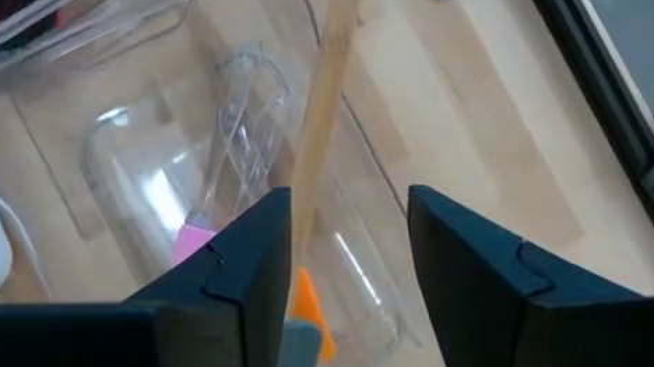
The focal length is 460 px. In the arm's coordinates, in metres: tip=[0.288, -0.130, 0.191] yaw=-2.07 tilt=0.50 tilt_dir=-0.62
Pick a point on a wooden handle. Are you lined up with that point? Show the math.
Wooden handle: pixel (331, 80)
Going straight down, the gripper lands at: (318, 200)
Offset right in the image: about 0.005 m
Offset up in the image: about 0.058 m
Image right, in the arm's axes = (cos(yaw), sin(yaw)) = (cos(-2.07), sin(-2.07)) = (-0.479, -0.878)
Image up, in the arm's axes = (-sin(yaw), cos(yaw)) = (0.878, -0.479)
Move = offset right * image right + offset up * image up = 0.005 * (-0.479, -0.878) + 0.058 * (0.878, -0.479) = (0.049, -0.032) m
Goal = tip + move = (0.288, -0.130) + (0.049, -0.032) = (0.337, -0.162) m
Distance to move = sqrt(0.049^2 + (-0.032)^2) = 0.059 m
Lined up (within 0.02 m)? 0.059 >= 0.02, so no
